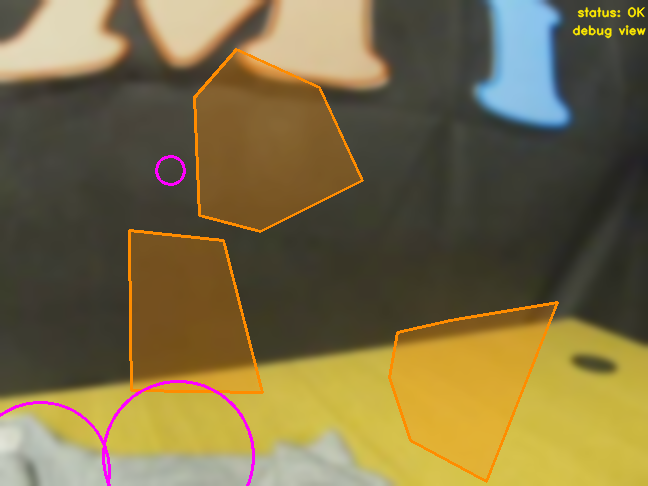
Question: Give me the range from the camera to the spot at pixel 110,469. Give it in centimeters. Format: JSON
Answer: {"result_cm": 24.6}

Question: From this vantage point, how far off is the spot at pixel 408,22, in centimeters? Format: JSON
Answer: {"result_cm": 44.5}

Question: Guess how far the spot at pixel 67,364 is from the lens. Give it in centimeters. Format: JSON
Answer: {"result_cm": 39.1}

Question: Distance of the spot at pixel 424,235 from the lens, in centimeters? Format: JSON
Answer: {"result_cm": 49.2}

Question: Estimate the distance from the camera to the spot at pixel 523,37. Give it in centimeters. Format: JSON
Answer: {"result_cm": 47.7}

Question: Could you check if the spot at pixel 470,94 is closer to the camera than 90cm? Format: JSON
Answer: {"result": true}

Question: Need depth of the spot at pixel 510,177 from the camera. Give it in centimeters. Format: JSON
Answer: {"result_cm": 52.3}

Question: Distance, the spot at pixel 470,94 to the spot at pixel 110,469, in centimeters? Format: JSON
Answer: {"result_cm": 48.8}

